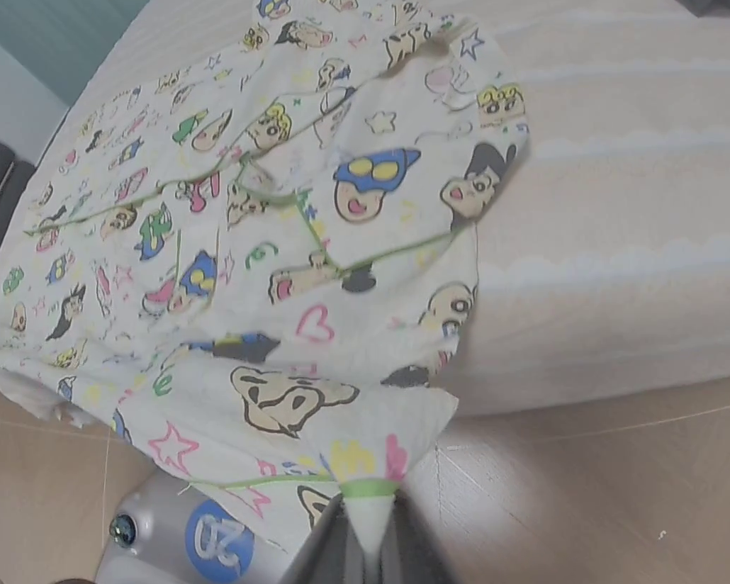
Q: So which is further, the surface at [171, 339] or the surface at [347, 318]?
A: surface at [171, 339]
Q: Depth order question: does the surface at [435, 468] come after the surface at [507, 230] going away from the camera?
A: yes
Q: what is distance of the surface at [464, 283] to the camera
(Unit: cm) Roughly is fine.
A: 19
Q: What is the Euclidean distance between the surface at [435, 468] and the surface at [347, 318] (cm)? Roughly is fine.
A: 46
